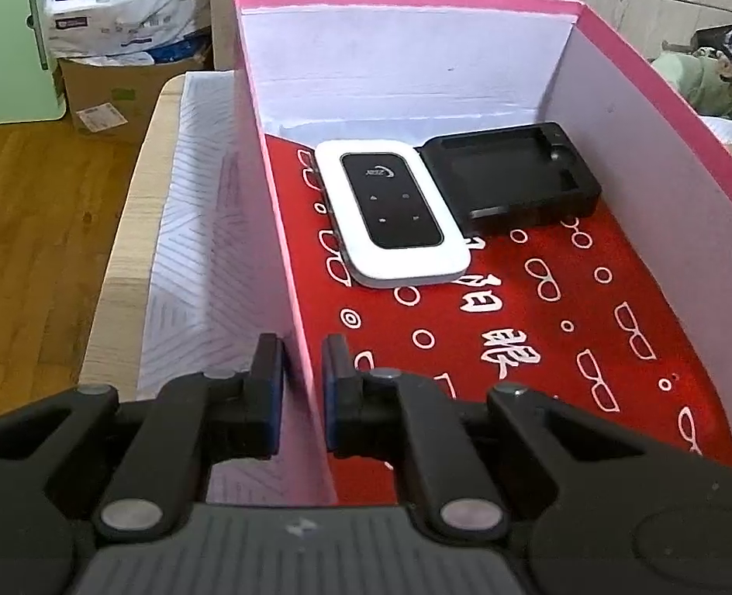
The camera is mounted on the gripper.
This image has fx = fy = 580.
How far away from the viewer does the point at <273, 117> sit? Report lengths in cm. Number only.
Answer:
31.4
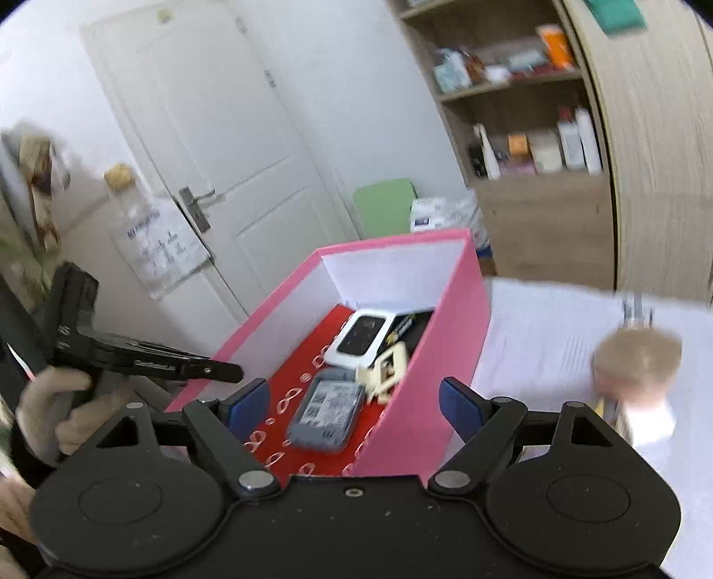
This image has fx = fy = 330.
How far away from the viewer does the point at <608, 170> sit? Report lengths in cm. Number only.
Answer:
68.1
